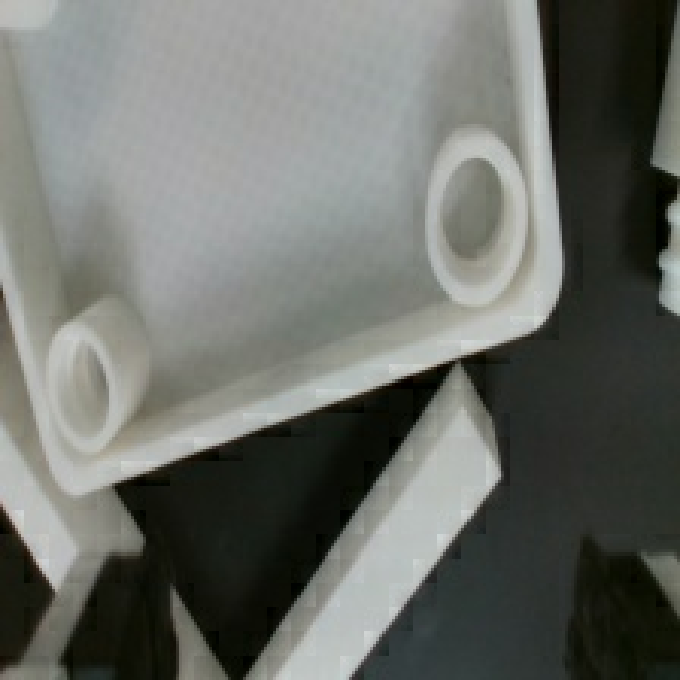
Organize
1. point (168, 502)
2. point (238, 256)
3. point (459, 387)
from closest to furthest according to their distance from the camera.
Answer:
point (459, 387), point (238, 256), point (168, 502)

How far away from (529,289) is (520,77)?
0.04 metres

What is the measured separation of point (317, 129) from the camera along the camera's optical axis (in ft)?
0.64

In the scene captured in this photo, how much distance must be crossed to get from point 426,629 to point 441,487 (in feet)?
0.20

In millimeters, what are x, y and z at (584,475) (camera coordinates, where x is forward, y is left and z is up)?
(200, -100, -33)

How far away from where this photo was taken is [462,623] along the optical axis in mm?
221

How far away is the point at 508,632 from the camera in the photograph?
218 millimetres

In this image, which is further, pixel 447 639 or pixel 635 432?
pixel 447 639

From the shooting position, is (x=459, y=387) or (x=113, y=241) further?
(x=113, y=241)

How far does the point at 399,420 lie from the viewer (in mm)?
210

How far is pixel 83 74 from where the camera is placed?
0.680 ft

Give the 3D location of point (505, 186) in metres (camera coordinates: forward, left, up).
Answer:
(0.168, -0.056, 0.029)

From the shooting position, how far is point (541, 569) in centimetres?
21.0

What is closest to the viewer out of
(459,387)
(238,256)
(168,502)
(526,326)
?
(526,326)

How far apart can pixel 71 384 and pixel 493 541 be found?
7.50 inches

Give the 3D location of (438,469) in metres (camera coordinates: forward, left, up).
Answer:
(0.184, -0.036, -0.029)

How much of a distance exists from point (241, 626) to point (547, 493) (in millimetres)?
150

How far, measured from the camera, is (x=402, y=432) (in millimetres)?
210

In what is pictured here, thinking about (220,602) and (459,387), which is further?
(220,602)

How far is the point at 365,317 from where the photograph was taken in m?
0.20

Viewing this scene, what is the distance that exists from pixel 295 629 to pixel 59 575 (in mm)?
107

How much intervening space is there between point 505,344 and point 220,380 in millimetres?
126

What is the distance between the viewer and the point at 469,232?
0.19 meters
